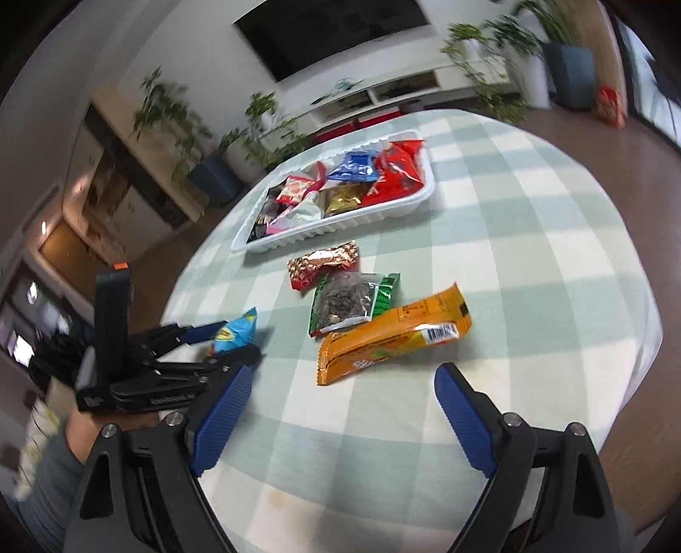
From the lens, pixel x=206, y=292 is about 36.9 cm away.
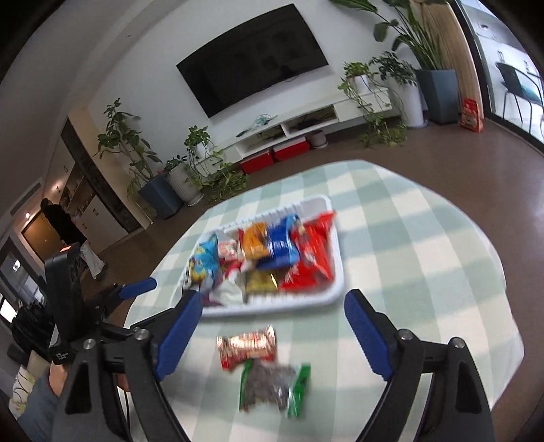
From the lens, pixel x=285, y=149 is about 192.7 cm away.
